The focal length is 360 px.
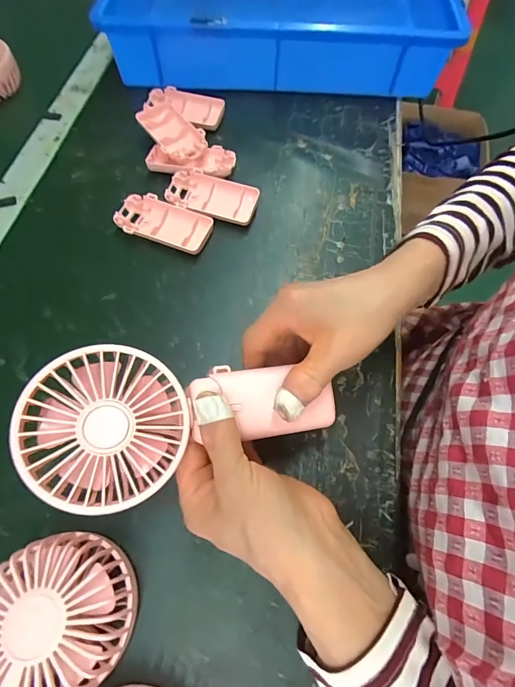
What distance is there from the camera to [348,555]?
19.9cm

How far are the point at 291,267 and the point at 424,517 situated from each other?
24.4 cm

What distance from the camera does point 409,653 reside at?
0.181 m

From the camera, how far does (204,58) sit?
44.5 cm

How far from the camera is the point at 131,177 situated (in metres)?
0.413

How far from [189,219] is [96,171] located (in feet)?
0.468

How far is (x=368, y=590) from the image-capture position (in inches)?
7.58

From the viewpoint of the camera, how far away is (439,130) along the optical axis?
48.63 inches

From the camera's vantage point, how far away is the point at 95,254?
14.51 inches

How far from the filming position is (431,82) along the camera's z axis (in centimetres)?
46.3

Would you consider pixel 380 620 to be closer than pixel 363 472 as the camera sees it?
Yes

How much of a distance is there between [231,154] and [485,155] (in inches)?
50.56

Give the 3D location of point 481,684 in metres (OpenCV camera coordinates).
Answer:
(0.090, 0.137, 0.146)

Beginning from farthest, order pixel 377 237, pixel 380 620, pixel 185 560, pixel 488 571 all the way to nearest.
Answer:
pixel 377 237, pixel 185 560, pixel 380 620, pixel 488 571

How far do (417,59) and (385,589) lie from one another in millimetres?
541

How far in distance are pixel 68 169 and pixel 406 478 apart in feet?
1.577

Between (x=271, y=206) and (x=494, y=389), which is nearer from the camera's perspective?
(x=494, y=389)

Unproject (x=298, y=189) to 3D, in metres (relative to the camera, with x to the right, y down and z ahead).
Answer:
(0.046, -0.174, 0.410)

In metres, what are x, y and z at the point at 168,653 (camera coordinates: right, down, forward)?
(-0.057, 0.200, 0.234)

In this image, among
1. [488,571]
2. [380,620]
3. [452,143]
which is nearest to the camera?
[488,571]

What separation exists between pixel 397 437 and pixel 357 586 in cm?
13.2

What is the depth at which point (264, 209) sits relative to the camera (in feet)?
1.302
